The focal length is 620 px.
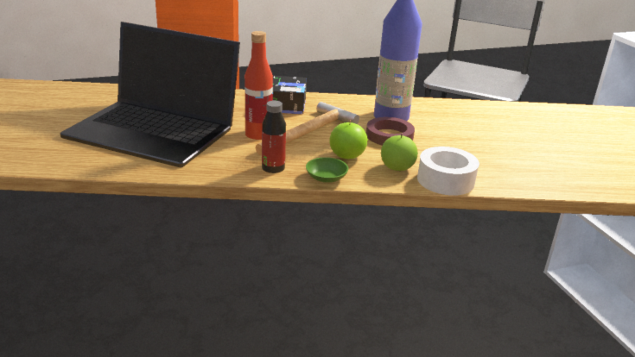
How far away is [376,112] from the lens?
1506 millimetres

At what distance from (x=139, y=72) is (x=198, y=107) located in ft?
0.560

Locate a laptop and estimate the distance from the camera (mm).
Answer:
(166, 97), 1445 mm

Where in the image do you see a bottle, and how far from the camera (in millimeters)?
[398,58], 1412 millimeters

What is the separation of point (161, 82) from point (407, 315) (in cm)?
123.6

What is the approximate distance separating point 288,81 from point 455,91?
153.4 cm

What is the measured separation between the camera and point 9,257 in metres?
2.363

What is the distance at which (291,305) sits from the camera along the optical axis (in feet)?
7.236

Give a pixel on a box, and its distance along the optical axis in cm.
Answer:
(289,93), 148.5 cm

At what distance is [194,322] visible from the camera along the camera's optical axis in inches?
82.83

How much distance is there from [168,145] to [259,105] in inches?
8.32

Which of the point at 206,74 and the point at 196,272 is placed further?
the point at 196,272

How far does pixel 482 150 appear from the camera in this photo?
138.6 centimetres

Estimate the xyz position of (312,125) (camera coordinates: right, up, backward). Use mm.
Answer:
(-12, 120, -1409)

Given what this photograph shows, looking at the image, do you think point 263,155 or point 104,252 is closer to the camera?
point 263,155

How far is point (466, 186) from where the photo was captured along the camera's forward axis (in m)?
1.207

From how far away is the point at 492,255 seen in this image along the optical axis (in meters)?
2.534

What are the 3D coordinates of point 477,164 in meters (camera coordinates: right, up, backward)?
(0.313, 0.028, -1.221)

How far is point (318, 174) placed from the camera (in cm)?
124.3

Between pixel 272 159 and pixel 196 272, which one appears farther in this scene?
pixel 196 272
